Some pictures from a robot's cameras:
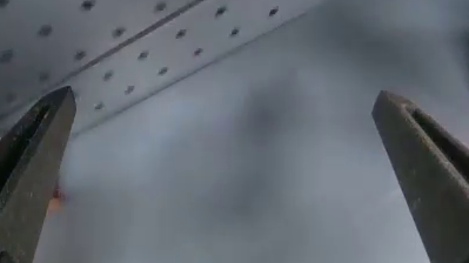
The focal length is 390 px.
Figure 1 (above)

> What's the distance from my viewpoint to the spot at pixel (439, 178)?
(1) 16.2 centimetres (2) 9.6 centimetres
2
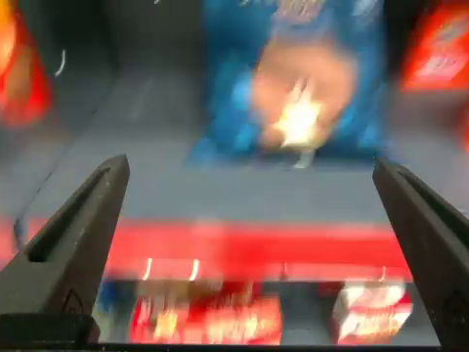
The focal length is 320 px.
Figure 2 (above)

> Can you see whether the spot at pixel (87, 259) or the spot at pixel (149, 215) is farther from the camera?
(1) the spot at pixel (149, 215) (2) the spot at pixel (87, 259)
1
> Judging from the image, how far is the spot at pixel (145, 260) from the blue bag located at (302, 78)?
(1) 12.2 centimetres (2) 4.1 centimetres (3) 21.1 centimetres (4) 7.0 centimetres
3
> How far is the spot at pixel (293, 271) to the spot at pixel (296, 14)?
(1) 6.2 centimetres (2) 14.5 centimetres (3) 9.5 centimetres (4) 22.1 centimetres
4
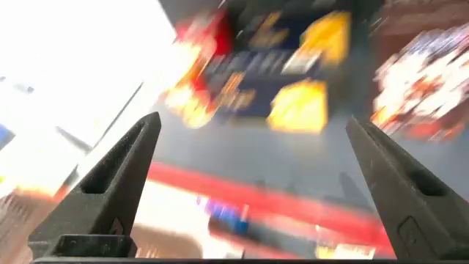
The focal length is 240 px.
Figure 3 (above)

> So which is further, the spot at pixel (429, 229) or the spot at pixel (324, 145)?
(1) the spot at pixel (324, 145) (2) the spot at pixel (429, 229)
1
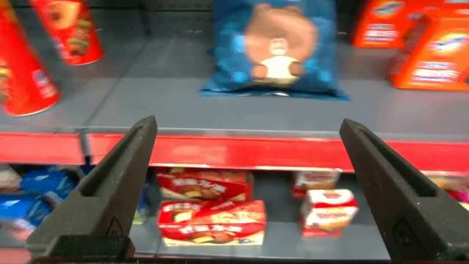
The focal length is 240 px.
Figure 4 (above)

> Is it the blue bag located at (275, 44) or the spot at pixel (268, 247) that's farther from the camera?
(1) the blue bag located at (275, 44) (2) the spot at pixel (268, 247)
2
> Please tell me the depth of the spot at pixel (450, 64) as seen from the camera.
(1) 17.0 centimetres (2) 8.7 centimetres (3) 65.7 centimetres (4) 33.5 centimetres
4
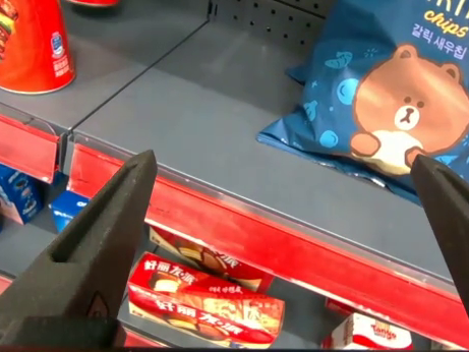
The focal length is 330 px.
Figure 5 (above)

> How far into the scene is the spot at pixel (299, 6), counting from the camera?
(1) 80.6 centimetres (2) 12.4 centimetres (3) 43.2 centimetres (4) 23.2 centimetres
3
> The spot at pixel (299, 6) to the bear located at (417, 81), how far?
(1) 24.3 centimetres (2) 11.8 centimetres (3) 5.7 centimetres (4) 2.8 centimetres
1
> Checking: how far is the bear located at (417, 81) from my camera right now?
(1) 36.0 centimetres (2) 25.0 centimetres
2
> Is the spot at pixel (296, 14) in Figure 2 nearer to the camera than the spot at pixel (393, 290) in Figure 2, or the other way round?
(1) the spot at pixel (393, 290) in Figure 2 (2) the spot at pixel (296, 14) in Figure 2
2
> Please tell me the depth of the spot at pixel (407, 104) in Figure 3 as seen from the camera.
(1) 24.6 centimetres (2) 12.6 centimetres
1
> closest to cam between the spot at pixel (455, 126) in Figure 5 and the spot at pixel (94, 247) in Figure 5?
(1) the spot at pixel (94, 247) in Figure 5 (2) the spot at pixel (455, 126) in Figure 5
1
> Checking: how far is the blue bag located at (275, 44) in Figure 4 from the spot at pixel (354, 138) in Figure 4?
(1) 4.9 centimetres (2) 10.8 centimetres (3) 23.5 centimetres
3
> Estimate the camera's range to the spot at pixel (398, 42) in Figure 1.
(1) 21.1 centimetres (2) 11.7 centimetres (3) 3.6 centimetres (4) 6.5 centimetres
1
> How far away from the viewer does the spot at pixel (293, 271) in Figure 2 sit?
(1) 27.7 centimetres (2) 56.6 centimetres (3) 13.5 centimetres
1
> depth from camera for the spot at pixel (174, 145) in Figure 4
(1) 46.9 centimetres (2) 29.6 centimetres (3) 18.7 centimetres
2
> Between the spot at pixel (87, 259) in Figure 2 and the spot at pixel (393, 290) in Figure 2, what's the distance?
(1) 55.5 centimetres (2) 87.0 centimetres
1
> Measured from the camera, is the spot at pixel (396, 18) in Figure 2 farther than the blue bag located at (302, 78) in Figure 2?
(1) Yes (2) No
1
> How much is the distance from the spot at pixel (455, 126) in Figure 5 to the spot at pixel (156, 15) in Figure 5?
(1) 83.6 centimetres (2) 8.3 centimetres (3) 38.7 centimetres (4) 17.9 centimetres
3
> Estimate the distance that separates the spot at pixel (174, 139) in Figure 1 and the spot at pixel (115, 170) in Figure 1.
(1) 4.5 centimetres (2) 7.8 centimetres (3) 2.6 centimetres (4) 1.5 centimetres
1
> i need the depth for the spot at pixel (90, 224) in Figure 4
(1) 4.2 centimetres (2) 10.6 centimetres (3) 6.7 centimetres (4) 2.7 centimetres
3
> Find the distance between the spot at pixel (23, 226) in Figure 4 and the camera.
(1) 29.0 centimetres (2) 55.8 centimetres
2
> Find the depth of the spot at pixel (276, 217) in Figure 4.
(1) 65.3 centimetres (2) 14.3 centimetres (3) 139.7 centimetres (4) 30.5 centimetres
1
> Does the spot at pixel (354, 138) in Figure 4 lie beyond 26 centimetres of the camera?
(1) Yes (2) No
2
